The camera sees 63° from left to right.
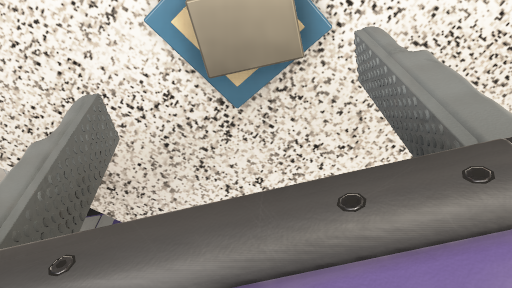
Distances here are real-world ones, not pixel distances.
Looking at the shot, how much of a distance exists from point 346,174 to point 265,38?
22.4 centimetres

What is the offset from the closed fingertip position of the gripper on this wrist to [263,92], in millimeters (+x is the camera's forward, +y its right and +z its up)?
(163, 17, 18)

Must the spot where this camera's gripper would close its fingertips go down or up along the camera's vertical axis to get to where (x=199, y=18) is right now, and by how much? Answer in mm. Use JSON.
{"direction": "up", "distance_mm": 59}

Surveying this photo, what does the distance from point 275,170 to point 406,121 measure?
10.20 inches

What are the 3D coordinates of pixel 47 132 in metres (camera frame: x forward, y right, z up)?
(0.371, -0.184, 0.010)

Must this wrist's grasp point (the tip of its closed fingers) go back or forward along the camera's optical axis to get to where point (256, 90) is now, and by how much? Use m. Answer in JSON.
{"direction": "forward", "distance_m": 0.154}

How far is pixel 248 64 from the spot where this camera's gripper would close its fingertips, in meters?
0.116

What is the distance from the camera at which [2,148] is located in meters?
0.381

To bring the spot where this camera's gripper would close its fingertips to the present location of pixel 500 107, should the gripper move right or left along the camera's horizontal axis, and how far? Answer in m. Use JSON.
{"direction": "right", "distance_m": 0.070}

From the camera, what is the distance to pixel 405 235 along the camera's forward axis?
61 mm

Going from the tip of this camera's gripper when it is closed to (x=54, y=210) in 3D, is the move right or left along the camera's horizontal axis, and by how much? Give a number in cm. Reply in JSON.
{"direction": "left", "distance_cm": 5.0}

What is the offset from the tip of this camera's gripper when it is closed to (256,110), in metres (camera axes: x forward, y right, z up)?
(0.172, 0.011, 0.004)

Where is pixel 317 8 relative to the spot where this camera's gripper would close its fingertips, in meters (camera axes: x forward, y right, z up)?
(0.121, 0.055, 0.073)

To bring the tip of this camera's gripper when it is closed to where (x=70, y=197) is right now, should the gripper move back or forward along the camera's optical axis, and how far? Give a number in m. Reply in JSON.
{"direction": "back", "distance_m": 0.047}

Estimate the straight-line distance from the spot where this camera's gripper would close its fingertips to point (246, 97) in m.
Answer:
0.157

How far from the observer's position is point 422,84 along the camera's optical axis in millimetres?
120

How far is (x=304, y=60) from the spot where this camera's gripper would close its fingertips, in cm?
16.1

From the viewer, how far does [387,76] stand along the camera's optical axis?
140mm

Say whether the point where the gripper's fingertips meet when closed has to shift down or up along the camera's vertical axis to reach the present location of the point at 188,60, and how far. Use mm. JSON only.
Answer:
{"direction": "up", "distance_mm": 40}

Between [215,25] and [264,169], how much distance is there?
15.0 cm
